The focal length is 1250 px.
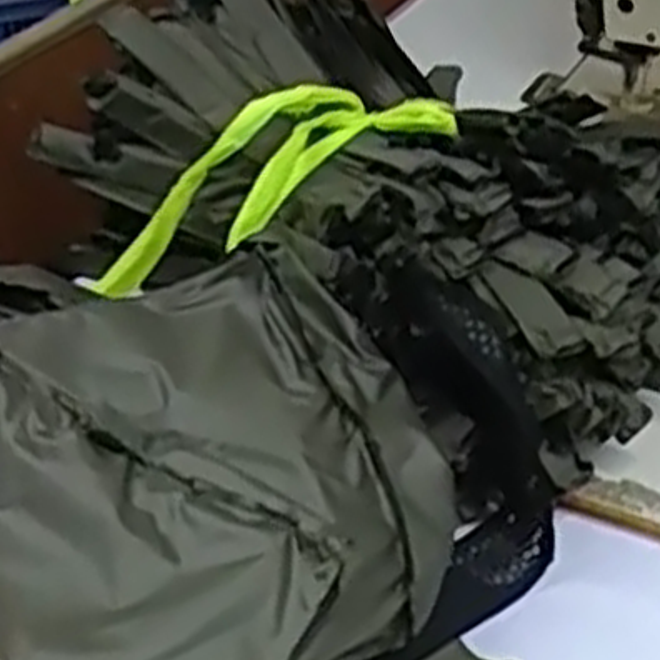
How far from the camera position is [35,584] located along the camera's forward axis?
1.999 feet

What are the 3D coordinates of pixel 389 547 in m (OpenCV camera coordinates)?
(0.032, 0.117, 0.690)

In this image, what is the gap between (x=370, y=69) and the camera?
3.210 ft

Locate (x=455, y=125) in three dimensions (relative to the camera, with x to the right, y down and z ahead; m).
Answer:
(0.089, -0.144, 0.875)

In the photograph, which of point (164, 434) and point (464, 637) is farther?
point (464, 637)

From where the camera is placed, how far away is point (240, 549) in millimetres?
630

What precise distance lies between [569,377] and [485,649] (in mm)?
175

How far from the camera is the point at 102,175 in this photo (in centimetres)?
99.4

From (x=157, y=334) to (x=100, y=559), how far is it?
7.21 inches

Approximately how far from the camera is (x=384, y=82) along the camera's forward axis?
971mm

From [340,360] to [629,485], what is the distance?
0.230m

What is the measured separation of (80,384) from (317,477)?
13.9cm

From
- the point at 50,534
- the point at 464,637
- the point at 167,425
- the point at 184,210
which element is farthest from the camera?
the point at 184,210

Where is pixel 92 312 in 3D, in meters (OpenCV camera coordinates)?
(-0.145, -0.011, 0.778)

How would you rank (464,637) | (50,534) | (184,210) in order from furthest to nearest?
1. (184,210)
2. (464,637)
3. (50,534)

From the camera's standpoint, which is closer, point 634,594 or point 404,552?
point 404,552

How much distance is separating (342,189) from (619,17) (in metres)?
0.481

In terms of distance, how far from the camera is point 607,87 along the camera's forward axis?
1.356 m

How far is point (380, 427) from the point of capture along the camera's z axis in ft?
2.401

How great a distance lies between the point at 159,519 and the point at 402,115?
1.302 ft

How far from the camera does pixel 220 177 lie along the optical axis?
0.940m

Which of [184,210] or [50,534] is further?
[184,210]

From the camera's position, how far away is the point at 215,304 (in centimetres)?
78.8
